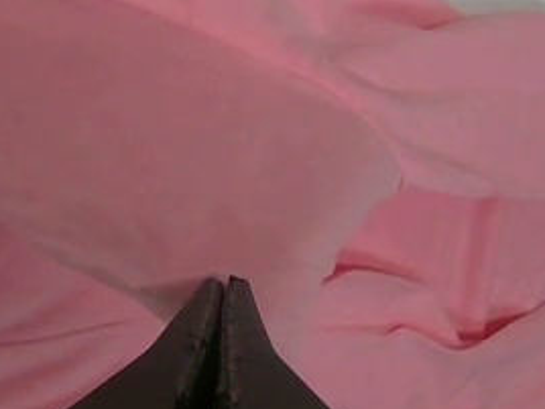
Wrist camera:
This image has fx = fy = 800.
From the surface at 330,21 to the salmon pink t-shirt near 112,112 it is 108 mm.
Straight-line distance, the surface at 489,9 to the surface at 442,167: 81 mm.
Measured from the camera, the salmon pink t-shirt near 112,112 is 269 mm away.
The depth of the surface at 330,21 is 329 mm.
Taking depth into account, the surface at 86,78 and the surface at 238,377 are 188 mm apart.
The surface at 476,338 lies at roughly 441 mm from the camera.
The distance from the surface at 33,348 to the surface at 476,338 is 253 mm.
As for the surface at 442,167 and the surface at 86,78, the farther away is the surface at 442,167.
